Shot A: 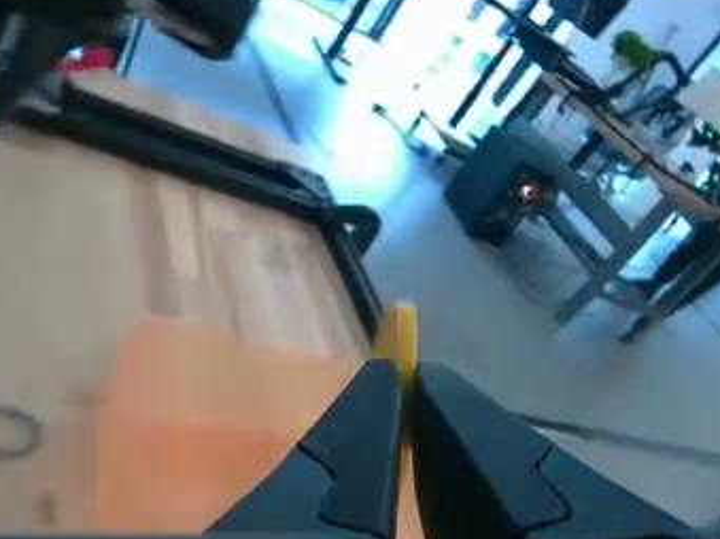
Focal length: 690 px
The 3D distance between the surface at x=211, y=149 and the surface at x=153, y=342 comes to 366 millimetres.
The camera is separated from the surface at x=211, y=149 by 708 millimetres.
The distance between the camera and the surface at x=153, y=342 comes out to 383 millimetres.
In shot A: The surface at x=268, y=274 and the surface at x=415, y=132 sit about 3948 millimetres from each other.
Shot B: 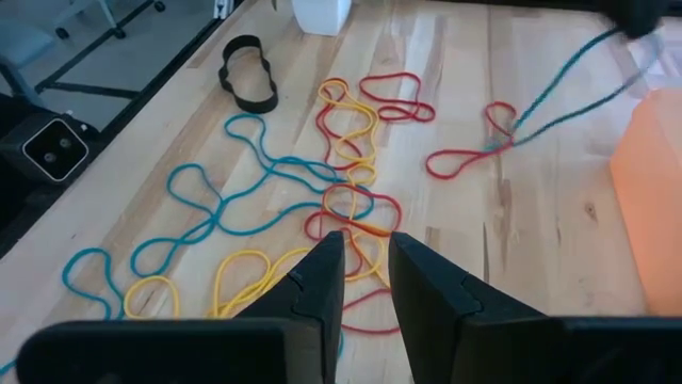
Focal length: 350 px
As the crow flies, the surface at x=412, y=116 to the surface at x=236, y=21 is 319 millimetres.
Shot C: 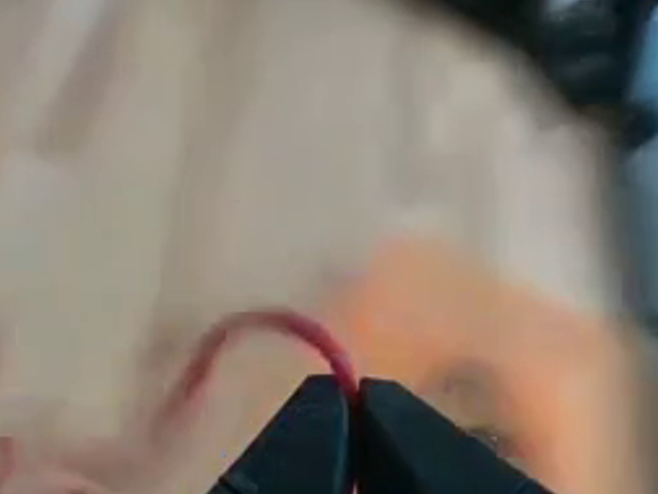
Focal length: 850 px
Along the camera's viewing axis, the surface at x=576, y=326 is 503 millimetres out.
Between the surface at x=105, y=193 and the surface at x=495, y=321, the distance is 239 millimetres.
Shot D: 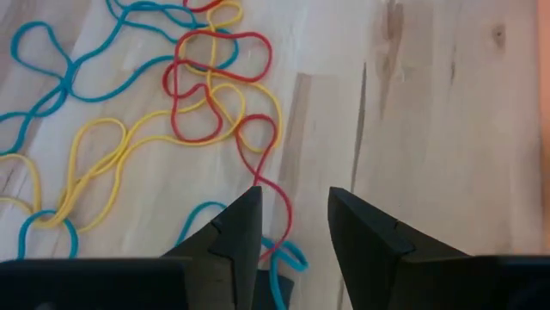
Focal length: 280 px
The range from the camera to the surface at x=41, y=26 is 226 millimetres.
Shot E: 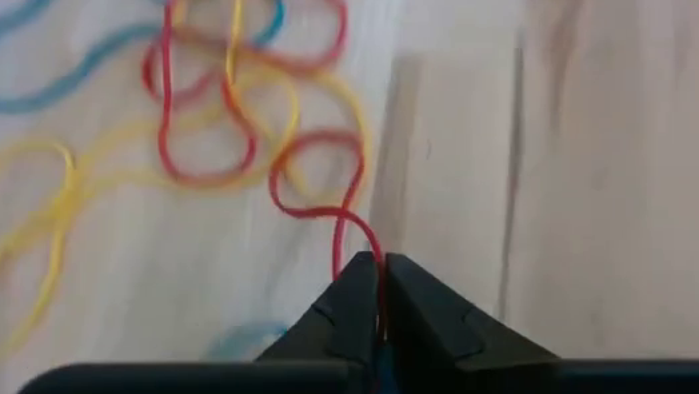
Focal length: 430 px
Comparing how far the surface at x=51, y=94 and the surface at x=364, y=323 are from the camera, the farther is the surface at x=51, y=94.
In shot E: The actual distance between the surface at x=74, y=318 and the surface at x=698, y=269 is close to 197 millimetres.
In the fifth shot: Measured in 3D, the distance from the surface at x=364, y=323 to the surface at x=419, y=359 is 15 millimetres.
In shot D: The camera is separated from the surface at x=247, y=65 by 196 millimetres.
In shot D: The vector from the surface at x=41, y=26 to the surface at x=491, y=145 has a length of 339 millimetres.
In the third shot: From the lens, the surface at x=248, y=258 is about 468 millimetres away.
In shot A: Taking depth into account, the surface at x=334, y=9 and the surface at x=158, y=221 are 4295 millimetres apart.
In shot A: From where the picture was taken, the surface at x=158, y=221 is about 584 millimetres away.
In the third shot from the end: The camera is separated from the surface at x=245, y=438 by 412 millimetres.
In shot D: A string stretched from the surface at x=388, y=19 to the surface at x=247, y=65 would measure 103 millimetres.
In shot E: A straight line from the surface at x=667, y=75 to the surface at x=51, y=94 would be 225 millimetres long.
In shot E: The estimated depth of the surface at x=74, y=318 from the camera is 141 millimetres.
